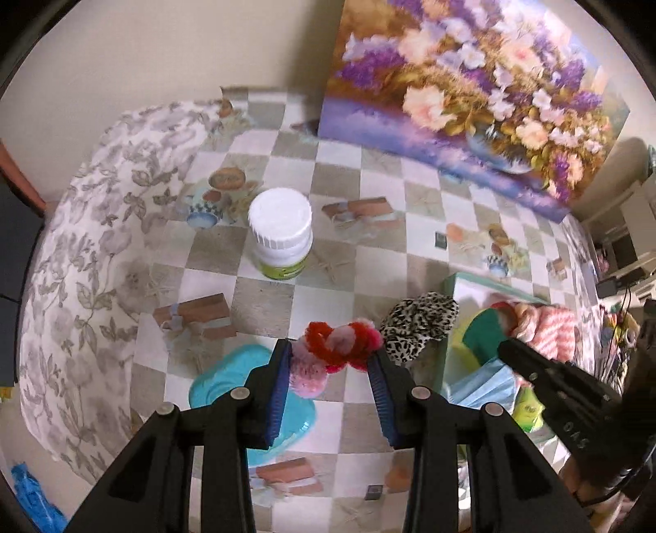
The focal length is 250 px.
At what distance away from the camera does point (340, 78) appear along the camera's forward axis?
0.26 m

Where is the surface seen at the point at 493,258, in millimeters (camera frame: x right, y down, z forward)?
(262, -37, 332)

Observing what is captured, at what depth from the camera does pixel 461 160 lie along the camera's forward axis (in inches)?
13.65

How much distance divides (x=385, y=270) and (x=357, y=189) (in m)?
0.12

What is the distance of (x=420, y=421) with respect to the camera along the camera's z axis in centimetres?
6.6

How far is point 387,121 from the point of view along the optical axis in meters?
0.31

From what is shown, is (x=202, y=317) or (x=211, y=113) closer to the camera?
(x=202, y=317)

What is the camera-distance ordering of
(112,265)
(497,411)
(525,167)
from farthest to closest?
(525,167), (112,265), (497,411)

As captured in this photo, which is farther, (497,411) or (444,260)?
(444,260)

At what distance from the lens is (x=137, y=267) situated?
25.2 centimetres

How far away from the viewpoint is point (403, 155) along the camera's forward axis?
1.178ft

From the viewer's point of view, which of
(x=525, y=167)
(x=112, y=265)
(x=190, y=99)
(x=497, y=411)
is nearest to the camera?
(x=497, y=411)

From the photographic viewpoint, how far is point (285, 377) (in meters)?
0.10

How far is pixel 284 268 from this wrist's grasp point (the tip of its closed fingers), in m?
0.11

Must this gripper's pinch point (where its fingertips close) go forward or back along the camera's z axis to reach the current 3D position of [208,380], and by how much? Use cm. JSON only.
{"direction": "forward", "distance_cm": 2.7}

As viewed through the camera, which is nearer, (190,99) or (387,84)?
(387,84)

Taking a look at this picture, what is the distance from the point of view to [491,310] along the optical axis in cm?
27.0

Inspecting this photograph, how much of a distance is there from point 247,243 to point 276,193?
0.11 metres

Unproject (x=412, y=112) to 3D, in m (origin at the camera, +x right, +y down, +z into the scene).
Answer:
(0.127, -0.250, 0.296)

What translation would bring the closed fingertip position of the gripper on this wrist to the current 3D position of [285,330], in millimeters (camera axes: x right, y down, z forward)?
(-43, 17, 131)

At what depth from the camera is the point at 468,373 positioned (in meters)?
0.27

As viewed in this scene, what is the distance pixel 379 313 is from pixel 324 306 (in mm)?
64

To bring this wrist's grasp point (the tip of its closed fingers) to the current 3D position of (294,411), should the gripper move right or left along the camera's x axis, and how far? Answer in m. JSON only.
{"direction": "left", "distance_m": 0.023}

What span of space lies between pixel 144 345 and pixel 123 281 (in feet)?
0.30

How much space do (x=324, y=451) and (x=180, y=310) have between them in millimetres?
223

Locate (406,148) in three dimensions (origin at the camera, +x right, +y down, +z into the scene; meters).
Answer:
(0.127, -0.213, 0.347)

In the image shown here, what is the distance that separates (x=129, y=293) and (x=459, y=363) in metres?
0.42
